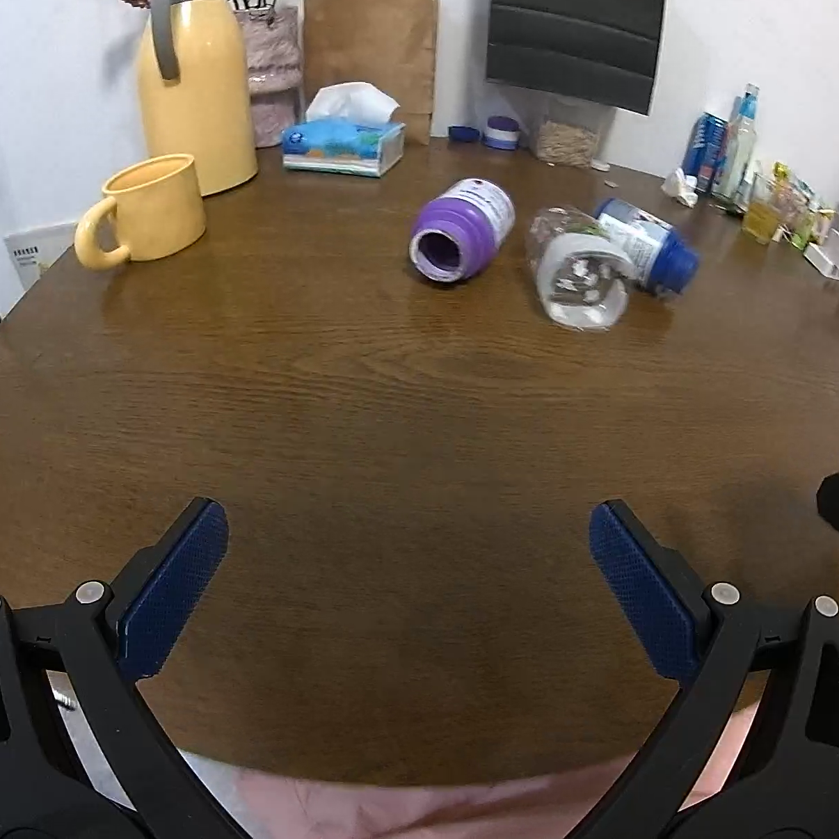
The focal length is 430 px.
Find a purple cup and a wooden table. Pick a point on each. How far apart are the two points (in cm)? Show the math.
Purple cup: pixel (462, 238), depth ≈ 27.9 cm
Wooden table: pixel (341, 422), depth ≈ 22.3 cm
Difference in the image plane ≈ 13.8 cm
Depth difference = 27.9 − 22.3 = 5.6 cm
Straight-line distance = √(difference in the image plane² + depth difference²) = √(13.8² + 5.6²) = 14.9 cm
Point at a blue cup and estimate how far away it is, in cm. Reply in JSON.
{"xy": [650, 248], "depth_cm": 30.0}
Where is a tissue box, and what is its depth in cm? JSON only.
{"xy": [344, 144], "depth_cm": 44.8}
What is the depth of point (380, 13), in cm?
46.2
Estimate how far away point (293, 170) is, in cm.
49.4
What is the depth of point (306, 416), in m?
0.224
